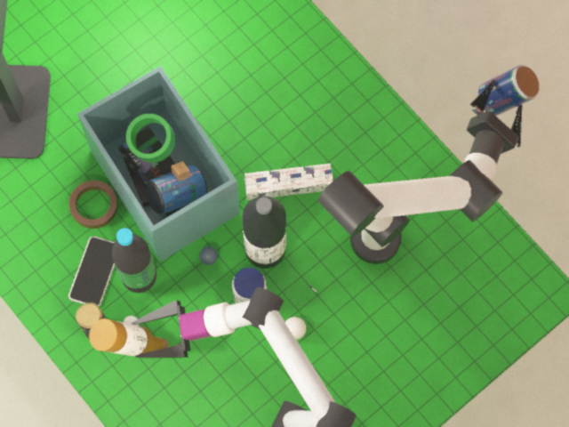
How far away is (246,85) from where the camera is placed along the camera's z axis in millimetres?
3143

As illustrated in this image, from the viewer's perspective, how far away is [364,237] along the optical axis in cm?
295.8

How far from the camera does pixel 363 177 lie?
3.079 metres

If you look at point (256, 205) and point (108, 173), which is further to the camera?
point (108, 173)

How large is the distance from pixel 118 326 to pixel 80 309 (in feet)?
0.714

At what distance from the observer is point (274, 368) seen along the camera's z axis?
295.0cm

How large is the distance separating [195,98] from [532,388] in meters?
1.240

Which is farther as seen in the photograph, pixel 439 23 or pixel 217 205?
pixel 439 23

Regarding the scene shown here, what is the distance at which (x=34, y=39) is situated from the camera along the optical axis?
10.413ft

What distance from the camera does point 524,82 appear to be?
9.207 feet

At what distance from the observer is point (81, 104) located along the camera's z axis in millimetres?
3127

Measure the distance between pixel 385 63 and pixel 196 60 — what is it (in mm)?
935

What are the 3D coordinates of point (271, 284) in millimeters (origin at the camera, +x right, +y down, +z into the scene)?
(-28, 151, 3005)

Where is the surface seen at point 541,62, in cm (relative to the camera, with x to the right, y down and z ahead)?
(72.6, -42.5, 396.1)

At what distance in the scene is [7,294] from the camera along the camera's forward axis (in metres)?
2.995

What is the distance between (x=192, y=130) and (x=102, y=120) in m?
0.194

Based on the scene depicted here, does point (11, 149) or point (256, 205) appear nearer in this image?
point (256, 205)

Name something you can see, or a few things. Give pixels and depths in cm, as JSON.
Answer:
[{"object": "bottle", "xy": [264, 231], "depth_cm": 278.2}, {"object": "phone", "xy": [93, 272], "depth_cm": 300.2}]
